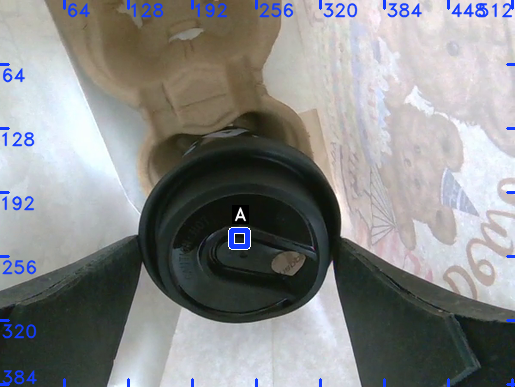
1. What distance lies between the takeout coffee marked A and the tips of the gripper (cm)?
1.4
